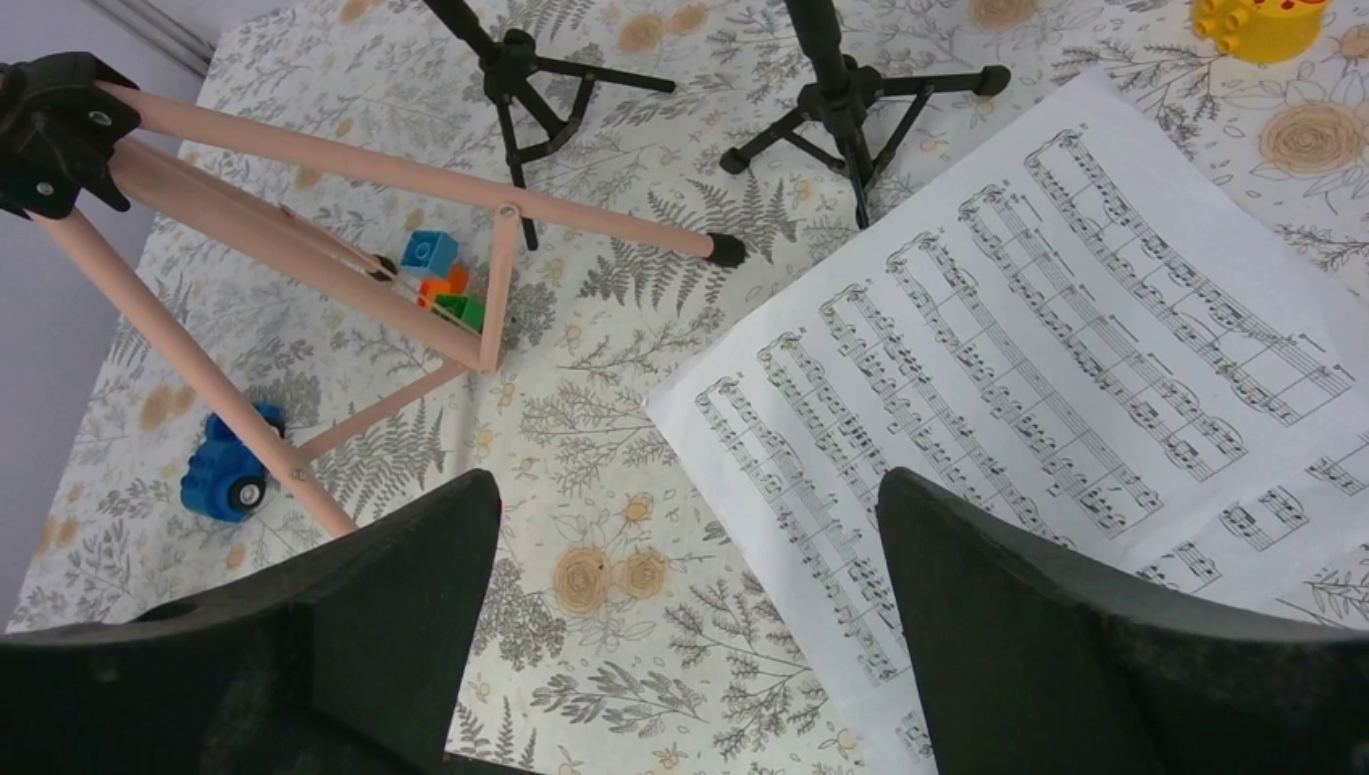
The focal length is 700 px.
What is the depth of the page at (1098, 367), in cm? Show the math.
Actual span: about 29.6 cm
Edge pixels: (760, 580), (1284, 251)
Apparent span = sqrt((1284 - 760)^2 + (580 - 251)^2) = 619 px
Depth = focal length * actual span / apparent span = 700 * 29.6 / 619 = 33.5 cm
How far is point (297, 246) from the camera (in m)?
0.330
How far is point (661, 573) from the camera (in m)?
0.401
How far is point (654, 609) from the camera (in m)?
0.395
